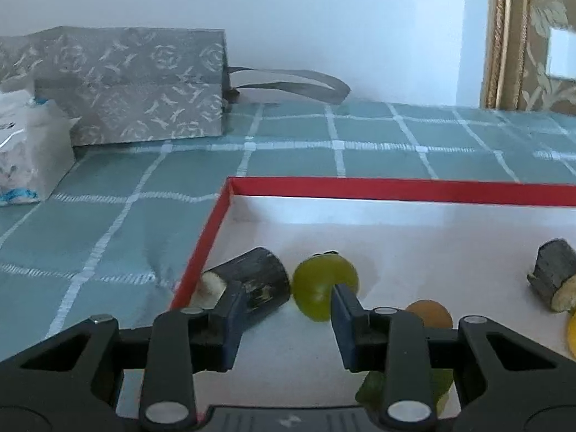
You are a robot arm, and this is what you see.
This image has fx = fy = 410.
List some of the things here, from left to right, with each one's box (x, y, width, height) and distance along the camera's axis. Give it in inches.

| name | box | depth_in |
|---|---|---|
| dark cylindrical log piece | [191, 247, 100, 77] | 7.9 |
| green round fruit | [292, 252, 67, 70] | 7.9 |
| brown egg | [406, 300, 48, 29] | 7.1 |

